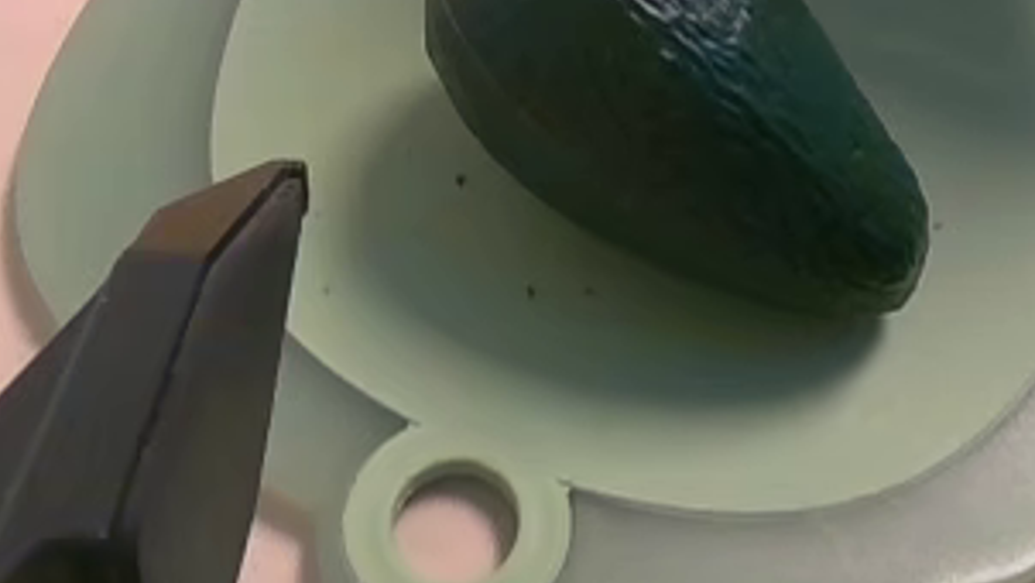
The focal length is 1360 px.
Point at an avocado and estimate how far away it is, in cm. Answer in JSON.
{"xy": [625, 49], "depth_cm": 17.8}
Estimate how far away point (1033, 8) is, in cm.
24.7
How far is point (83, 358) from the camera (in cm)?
9.1
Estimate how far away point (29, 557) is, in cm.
7.6
